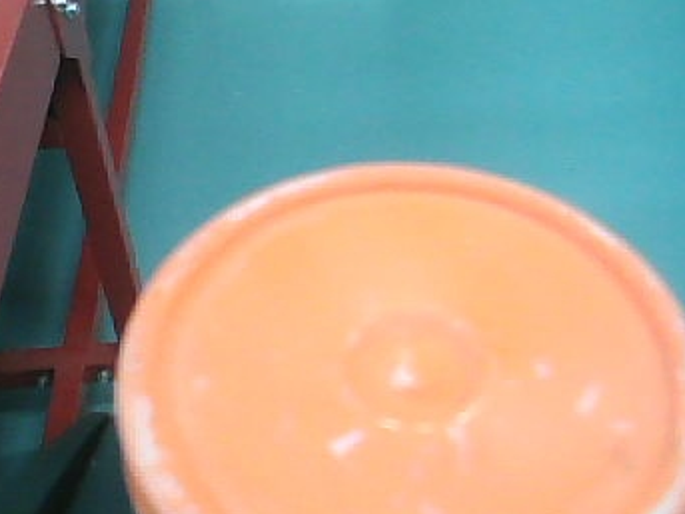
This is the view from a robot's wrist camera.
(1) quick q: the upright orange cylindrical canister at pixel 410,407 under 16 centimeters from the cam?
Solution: Yes
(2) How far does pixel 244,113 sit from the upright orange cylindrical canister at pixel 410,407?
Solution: 205.3 centimeters
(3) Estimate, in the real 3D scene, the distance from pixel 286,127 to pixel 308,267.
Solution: 194.4 centimeters
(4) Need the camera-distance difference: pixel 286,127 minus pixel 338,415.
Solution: 193.1 centimeters
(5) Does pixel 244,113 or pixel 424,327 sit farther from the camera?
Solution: Pixel 244,113
